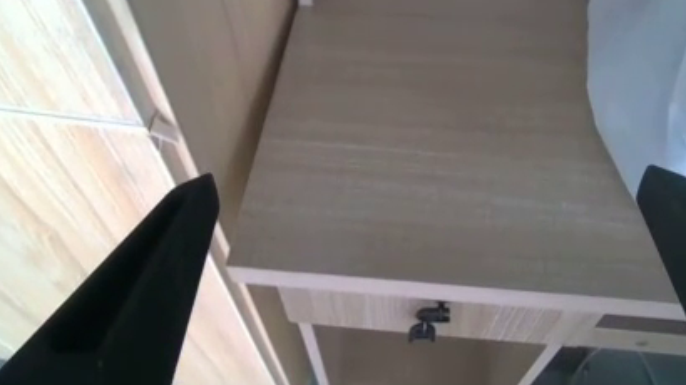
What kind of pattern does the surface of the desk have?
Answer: A streaky wood grain.
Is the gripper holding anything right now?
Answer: No, the gripper's jaws are open and not holding anything.
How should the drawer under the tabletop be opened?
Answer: Grip its dark knob and pull gently.
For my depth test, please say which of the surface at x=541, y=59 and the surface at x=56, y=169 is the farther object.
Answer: the surface at x=541, y=59
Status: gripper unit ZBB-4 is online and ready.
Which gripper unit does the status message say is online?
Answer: The status message says unit ZBB-4 is online.
